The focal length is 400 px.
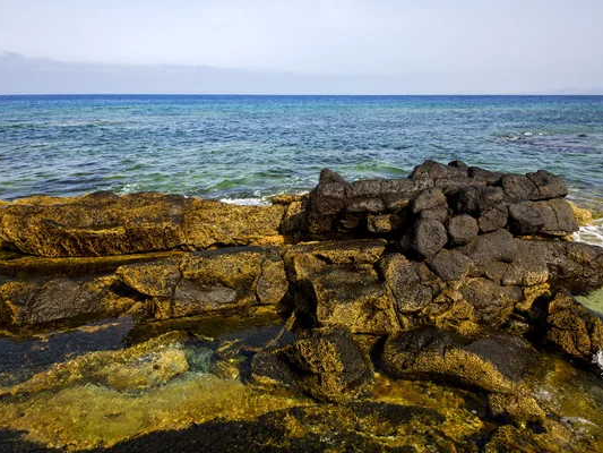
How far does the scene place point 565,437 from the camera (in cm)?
458

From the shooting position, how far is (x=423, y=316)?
22.0ft

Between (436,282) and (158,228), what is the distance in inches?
231

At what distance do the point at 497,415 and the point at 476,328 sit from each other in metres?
1.89

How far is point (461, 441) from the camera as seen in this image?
180 inches

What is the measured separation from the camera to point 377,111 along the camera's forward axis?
75709mm

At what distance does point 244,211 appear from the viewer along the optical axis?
9759mm

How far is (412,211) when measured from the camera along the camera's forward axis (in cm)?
776

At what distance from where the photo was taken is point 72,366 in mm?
5825

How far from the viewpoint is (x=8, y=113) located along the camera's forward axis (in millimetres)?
66693

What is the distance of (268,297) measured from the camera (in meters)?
7.50

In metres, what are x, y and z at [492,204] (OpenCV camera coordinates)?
(3.69, -0.43, 7.57)

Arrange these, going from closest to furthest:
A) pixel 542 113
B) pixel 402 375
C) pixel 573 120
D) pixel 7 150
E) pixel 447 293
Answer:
pixel 402 375 < pixel 447 293 < pixel 7 150 < pixel 573 120 < pixel 542 113

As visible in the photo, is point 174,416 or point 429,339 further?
point 429,339

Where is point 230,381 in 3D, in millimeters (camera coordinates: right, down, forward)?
(-976, 2123, 5535)

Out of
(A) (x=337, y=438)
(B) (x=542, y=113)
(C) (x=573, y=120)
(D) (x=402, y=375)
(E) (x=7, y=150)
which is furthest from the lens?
(B) (x=542, y=113)

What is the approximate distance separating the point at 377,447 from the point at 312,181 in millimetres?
14722

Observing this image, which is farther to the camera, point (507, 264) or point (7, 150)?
point (7, 150)

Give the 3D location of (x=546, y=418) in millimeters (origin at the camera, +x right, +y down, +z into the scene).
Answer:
(3060, 2388, 4870)

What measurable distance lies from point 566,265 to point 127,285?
875cm

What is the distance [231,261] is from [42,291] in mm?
3314

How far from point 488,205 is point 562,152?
22.7 meters

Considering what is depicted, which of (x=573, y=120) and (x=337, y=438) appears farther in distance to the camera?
(x=573, y=120)
